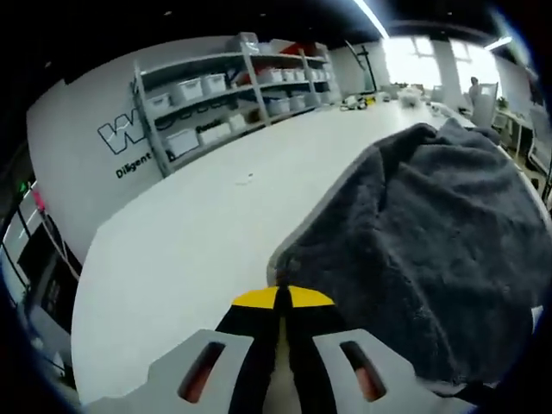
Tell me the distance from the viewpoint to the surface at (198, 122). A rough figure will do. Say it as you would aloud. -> Two thousand two hundred seventy-four millimetres
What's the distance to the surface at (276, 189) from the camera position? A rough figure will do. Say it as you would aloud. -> Two hundred seventy-five millimetres
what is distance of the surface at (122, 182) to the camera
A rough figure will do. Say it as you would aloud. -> One thousand six hundred thirty-seven millimetres
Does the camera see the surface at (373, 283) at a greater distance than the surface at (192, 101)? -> No
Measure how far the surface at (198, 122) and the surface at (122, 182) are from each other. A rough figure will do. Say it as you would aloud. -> One thousand three hundred sixty-three millimetres
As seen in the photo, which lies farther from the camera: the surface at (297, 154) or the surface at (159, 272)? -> The surface at (297, 154)
